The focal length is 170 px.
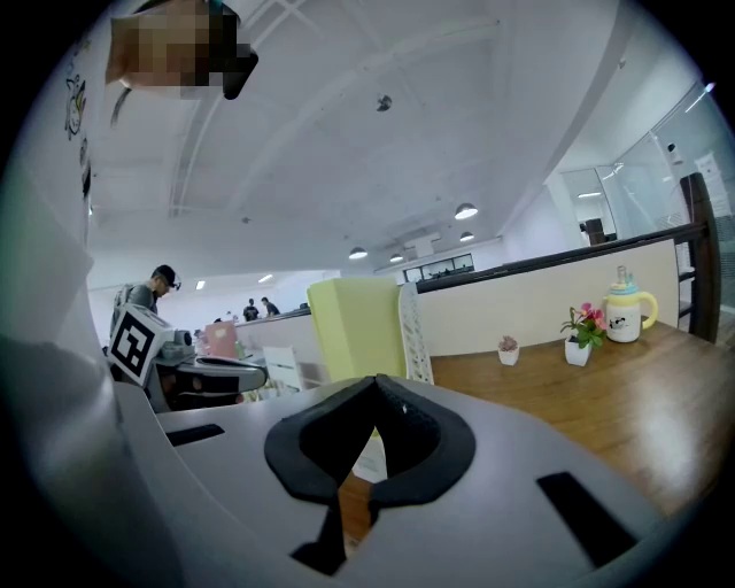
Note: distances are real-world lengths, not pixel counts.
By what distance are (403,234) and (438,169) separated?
302.6 cm

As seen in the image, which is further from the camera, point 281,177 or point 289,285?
point 289,285

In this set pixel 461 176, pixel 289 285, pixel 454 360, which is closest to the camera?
pixel 454 360

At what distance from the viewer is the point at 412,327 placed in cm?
34.4

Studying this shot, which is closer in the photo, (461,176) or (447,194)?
(461,176)

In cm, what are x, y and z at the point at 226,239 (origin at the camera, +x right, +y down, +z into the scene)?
(-317.3, -112.8, 291.2)

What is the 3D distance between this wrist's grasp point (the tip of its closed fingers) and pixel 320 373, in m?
1.048

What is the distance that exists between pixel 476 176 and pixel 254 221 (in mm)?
5380

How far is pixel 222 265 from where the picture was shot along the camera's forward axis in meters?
2.976

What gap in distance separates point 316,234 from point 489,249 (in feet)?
19.540

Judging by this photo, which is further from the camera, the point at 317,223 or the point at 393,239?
the point at 393,239

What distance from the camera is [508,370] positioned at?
40.3 cm

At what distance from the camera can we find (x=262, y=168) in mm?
2261

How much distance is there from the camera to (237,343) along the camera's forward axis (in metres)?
1.097

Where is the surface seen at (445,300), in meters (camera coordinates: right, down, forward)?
(0.255, 0.029, 0.616)

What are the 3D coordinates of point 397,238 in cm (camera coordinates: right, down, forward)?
(82.1, -205.5, 635.0)

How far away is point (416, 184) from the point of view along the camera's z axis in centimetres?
366.4

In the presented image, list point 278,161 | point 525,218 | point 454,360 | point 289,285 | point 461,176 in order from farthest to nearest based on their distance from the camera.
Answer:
point 289,285
point 461,176
point 525,218
point 278,161
point 454,360

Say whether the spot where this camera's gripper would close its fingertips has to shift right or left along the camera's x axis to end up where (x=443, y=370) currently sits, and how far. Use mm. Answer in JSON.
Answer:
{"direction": "right", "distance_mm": 234}

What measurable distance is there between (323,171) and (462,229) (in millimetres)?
5160

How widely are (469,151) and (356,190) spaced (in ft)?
8.431

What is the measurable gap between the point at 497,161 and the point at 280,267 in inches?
226.28

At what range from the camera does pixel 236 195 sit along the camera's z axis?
2.553m

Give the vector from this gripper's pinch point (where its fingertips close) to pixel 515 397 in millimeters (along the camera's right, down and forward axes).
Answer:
(325, 189, 189)

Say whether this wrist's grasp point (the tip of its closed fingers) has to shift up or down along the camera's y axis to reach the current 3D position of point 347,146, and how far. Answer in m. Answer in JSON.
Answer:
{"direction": "up", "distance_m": 2.533}

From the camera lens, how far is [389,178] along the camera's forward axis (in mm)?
3381

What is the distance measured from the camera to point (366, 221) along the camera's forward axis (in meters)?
4.887
